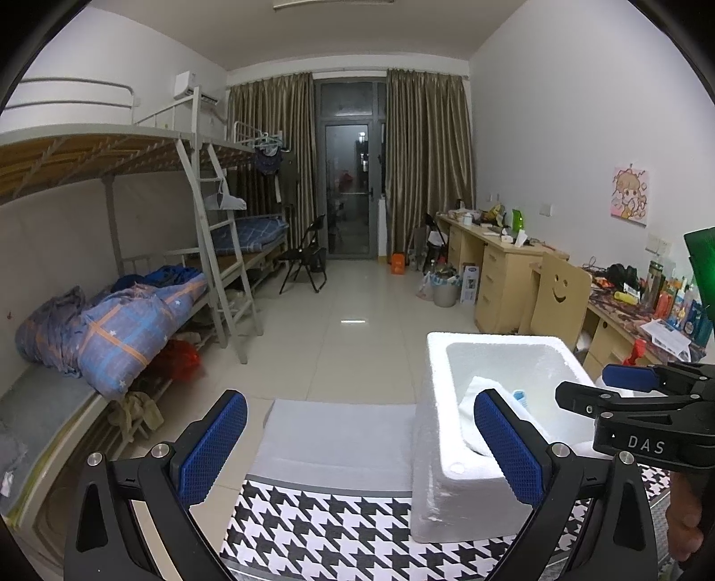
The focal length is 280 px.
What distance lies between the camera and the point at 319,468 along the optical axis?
0.31 metres

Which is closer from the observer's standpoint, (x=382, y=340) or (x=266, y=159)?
(x=382, y=340)

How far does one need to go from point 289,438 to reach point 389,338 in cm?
170.5

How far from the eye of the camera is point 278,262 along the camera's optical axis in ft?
10.96

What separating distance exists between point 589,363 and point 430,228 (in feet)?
8.25

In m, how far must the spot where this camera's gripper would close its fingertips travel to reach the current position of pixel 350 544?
0.23

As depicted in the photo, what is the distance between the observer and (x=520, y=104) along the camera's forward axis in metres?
1.70

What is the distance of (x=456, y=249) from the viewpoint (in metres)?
2.60

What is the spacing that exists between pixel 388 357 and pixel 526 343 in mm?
1559

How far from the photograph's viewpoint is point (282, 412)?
1.295ft

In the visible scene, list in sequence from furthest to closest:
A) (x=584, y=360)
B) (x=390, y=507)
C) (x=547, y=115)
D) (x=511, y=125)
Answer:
(x=511, y=125) → (x=547, y=115) → (x=584, y=360) → (x=390, y=507)

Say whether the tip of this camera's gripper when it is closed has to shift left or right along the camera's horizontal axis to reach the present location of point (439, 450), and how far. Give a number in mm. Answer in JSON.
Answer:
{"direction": "right", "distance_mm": 54}

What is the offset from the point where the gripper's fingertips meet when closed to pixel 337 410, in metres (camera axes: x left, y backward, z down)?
(0.033, -0.273, 0.118)

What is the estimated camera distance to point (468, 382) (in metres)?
0.29

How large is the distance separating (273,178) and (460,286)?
8.797ft

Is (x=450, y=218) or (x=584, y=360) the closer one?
(x=584, y=360)

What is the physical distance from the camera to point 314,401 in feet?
4.71

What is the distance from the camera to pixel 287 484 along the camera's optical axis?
282mm

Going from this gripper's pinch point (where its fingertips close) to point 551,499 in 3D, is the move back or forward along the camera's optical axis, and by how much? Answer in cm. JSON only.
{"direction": "back", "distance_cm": 8.5}

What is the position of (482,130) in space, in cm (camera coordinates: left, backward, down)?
(-154.2, -265.0, -227.2)

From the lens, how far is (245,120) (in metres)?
2.89

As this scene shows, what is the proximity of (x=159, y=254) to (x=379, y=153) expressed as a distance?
2.93 m

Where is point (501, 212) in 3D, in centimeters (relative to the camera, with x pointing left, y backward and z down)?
(-145.4, -242.1, -100.8)

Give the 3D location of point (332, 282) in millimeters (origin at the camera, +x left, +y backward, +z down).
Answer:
(306, -3095, -331)

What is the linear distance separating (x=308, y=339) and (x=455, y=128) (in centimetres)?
322.0

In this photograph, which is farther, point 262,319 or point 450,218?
point 450,218

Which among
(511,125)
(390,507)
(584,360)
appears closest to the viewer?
(390,507)
